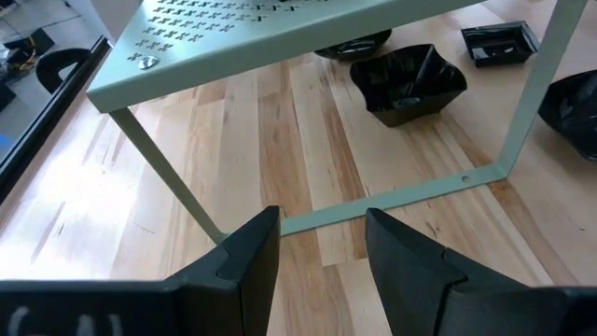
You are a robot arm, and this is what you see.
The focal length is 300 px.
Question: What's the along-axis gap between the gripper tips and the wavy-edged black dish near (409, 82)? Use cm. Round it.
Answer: It's 23 cm.

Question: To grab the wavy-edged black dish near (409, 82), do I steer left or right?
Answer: The answer is right.

